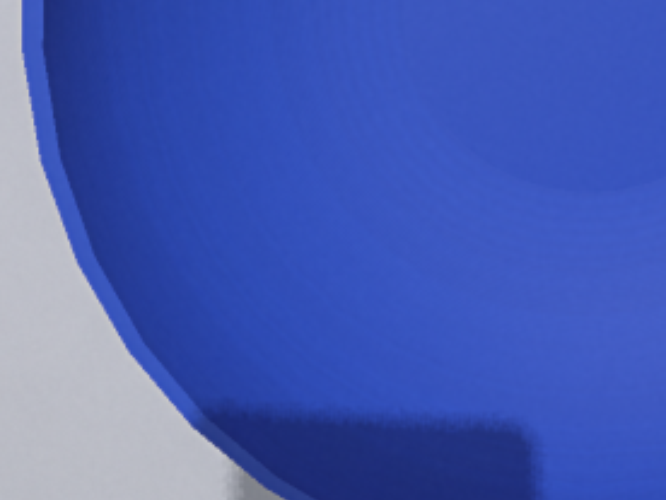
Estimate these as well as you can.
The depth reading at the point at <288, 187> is twenty-two centimetres.
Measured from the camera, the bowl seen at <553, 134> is twenty-three centimetres away.
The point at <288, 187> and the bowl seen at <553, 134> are six centimetres apart.
